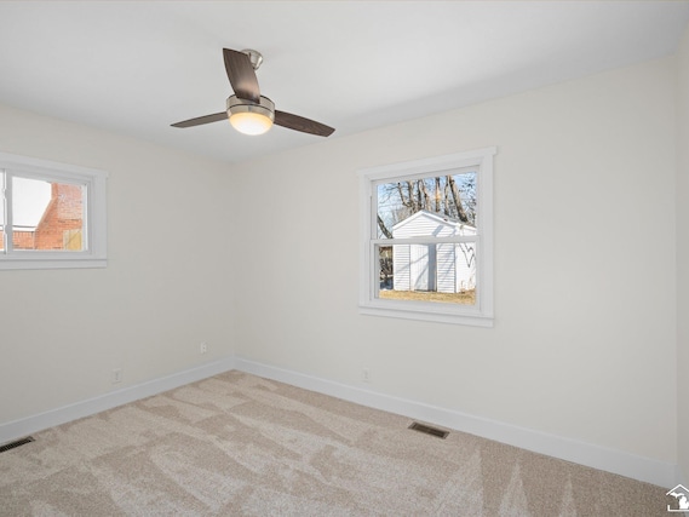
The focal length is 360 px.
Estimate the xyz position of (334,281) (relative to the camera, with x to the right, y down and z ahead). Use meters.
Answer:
(-0.09, 0.23, 3.68)

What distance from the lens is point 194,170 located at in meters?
4.18

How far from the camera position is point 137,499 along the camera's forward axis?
2.13m

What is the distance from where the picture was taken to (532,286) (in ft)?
8.56

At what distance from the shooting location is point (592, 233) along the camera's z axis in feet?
7.78

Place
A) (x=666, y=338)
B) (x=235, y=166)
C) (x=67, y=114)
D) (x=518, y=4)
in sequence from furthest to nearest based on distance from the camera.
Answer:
(x=235, y=166), (x=67, y=114), (x=666, y=338), (x=518, y=4)

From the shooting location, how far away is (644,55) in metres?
2.12

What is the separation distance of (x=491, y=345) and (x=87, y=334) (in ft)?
11.4

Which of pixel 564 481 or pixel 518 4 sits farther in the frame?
pixel 564 481

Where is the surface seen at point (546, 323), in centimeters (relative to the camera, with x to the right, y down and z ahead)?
(143, 46, 255)

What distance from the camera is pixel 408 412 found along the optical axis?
316 centimetres

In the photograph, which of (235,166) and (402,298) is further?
(235,166)

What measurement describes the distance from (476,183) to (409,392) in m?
1.87

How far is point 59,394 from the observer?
3141 mm

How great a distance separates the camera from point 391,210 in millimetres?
3444

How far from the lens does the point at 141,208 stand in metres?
3.72

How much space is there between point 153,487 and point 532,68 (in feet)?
11.5

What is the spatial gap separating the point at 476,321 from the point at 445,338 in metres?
0.31

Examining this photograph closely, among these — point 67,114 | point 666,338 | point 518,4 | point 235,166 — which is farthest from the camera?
point 235,166

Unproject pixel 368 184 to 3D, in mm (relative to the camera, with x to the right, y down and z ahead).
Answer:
(233, -702, 3456)

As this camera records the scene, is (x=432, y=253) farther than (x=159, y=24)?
Yes

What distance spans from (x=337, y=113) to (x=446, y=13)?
1.32m

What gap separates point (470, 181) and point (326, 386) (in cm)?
240
